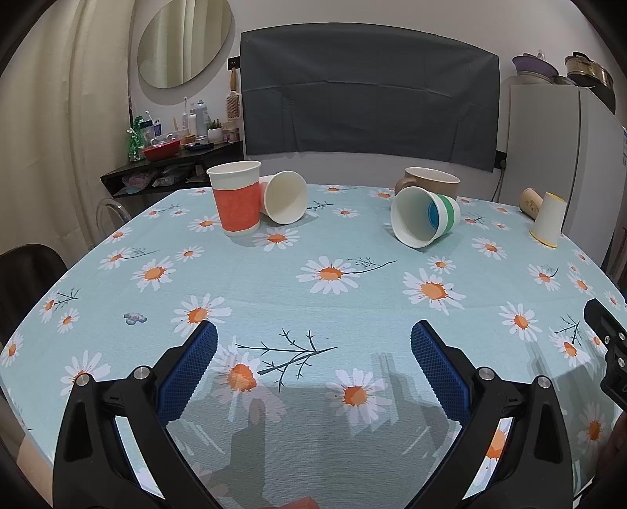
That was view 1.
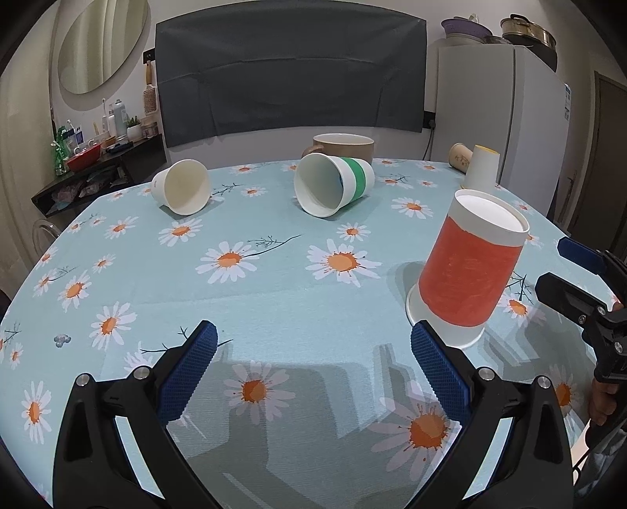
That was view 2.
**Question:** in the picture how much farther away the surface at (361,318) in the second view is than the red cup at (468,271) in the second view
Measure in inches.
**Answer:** 2.0

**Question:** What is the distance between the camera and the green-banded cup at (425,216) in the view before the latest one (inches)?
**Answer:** 11.4

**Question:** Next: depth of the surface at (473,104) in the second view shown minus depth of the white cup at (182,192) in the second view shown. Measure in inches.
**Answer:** 14.7

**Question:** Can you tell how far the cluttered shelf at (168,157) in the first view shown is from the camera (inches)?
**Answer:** 30.5

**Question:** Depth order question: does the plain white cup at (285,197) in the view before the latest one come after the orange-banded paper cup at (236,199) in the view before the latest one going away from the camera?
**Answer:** Yes.

